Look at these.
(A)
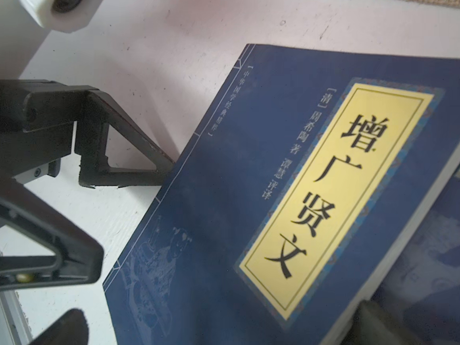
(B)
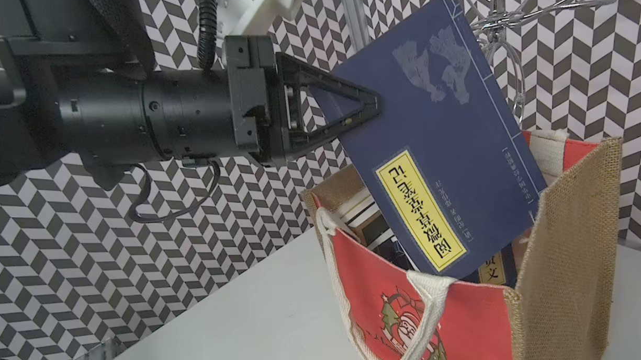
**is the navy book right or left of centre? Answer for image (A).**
Right.

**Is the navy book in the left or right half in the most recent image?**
Right.

